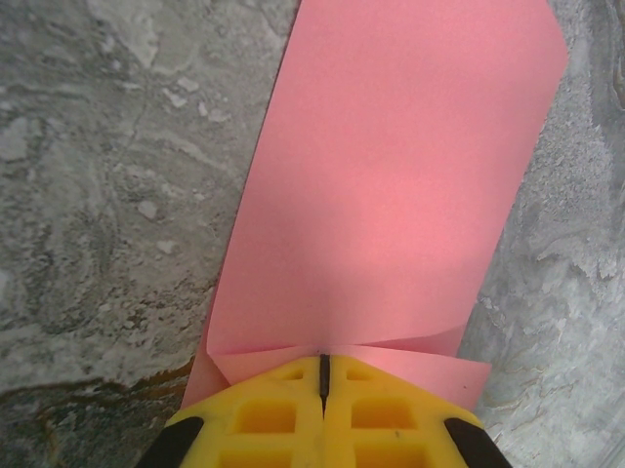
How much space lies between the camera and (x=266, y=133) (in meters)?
0.067

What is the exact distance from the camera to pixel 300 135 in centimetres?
7.1

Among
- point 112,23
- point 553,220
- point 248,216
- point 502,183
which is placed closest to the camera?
point 112,23

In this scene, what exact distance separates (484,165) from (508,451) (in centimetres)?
17.9

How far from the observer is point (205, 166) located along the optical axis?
0.062 metres

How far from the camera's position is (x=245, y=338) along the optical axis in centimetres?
7.8

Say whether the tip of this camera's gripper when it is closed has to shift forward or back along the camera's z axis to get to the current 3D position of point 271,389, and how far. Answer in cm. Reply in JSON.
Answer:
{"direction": "back", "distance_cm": 2.0}

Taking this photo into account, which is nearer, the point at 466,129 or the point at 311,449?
the point at 311,449

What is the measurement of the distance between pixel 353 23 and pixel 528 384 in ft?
0.650

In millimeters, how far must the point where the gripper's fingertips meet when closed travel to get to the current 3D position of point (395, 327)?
27

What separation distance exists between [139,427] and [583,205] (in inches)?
7.26

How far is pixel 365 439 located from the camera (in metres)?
0.057

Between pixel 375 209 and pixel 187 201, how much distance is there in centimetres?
4.4

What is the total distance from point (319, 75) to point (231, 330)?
0.051 metres

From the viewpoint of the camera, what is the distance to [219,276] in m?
0.070

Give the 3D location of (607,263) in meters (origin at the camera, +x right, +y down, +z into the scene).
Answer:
(0.164, 0.017, 0.214)

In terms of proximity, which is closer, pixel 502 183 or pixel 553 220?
pixel 502 183

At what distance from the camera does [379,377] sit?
0.077 meters

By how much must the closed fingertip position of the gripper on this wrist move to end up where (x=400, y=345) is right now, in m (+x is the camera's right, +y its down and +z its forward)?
(0.023, -0.002, 0.020)

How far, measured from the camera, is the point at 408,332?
0.113 metres

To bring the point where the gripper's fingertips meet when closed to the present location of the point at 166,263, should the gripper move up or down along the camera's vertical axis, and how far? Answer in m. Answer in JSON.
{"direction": "up", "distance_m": 0.030}

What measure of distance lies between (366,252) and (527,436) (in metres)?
0.205

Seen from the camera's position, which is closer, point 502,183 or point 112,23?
point 112,23

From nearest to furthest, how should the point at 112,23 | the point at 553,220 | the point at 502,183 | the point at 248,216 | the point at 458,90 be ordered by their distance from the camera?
the point at 112,23, the point at 248,216, the point at 458,90, the point at 502,183, the point at 553,220

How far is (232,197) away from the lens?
6.7 cm

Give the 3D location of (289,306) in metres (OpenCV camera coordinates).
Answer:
(-0.006, 0.015, 0.082)

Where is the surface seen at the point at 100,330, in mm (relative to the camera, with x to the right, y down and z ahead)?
(-34, 15, 60)
